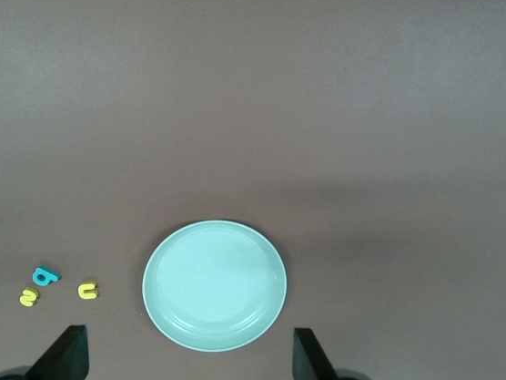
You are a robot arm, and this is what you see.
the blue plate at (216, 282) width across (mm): 197
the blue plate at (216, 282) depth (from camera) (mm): 505
